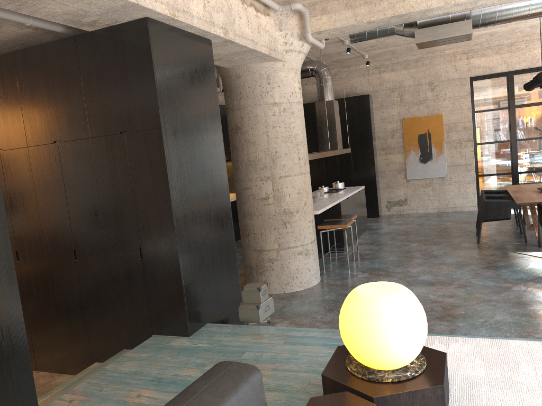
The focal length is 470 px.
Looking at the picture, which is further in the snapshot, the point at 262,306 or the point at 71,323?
the point at 71,323

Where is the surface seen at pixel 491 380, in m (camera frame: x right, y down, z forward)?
(1.26, 1.02, 2.68)

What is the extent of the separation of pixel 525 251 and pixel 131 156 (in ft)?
19.7

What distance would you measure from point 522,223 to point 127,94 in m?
6.56

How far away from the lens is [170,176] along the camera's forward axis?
148 inches

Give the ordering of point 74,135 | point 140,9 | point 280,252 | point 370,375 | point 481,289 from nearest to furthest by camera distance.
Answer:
point 370,375
point 140,9
point 74,135
point 481,289
point 280,252

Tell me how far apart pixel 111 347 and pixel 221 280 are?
1.14 metres

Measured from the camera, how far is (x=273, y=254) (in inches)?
246

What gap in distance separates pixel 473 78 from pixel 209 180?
888cm

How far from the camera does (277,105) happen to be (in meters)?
6.05

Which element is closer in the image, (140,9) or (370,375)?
(370,375)

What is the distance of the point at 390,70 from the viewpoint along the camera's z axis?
37.4 feet

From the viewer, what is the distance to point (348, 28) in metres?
5.87

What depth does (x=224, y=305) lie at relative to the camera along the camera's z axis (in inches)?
175

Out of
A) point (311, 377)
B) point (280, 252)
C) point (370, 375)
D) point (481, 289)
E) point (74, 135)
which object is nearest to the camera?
point (370, 375)

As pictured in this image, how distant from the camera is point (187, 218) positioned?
3.95m

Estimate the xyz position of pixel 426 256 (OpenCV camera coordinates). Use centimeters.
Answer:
(245, 84, 738)

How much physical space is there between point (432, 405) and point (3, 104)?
4244 millimetres

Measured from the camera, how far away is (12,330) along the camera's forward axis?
2346 mm

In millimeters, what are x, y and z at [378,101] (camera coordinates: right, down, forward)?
(2653, -2522, 11617)

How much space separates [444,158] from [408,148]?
86cm

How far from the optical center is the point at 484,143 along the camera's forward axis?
11067 mm

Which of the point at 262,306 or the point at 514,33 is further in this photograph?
the point at 514,33
